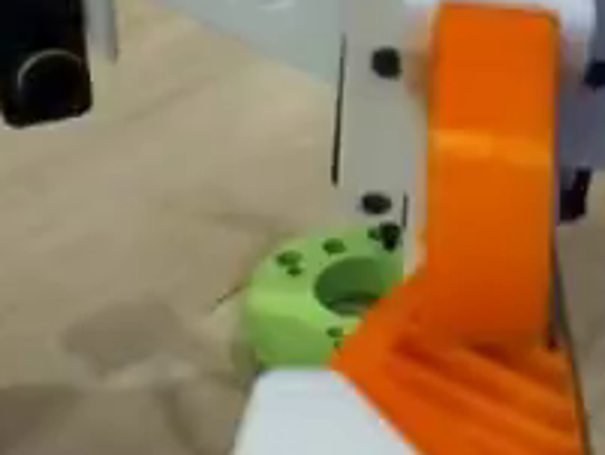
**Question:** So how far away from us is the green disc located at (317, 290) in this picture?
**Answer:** ~0.430 m.

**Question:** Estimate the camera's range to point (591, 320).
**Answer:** ~0.430 m.

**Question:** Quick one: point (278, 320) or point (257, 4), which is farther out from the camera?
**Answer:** Point (278, 320).

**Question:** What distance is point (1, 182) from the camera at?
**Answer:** ~0.539 m.

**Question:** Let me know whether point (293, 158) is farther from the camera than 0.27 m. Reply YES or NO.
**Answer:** YES.

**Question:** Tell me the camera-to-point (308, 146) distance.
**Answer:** ~0.550 m.

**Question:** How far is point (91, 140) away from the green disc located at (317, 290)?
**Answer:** ~0.184 m.

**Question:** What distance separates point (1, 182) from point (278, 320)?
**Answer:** ~0.186 m.

